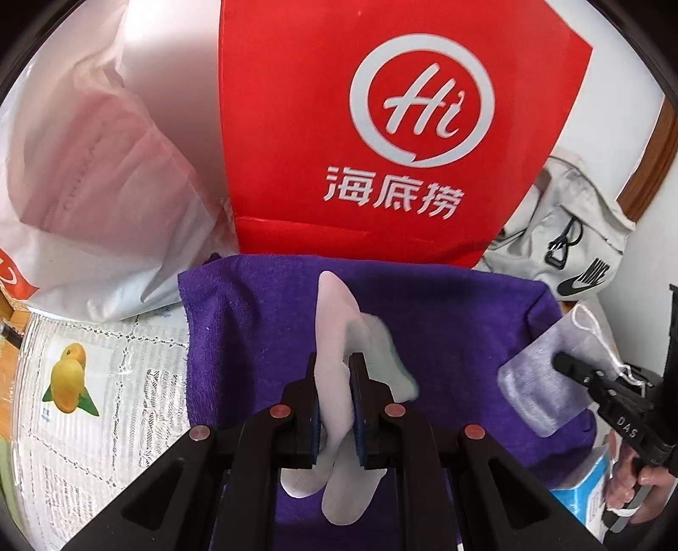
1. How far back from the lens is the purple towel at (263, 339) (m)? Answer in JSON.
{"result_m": 0.176}
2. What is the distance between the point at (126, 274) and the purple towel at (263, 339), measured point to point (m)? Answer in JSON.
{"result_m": 0.107}
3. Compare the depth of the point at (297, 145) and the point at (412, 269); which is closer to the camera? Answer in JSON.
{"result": "point at (297, 145)"}
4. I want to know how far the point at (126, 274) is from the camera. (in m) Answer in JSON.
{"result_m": 0.126}
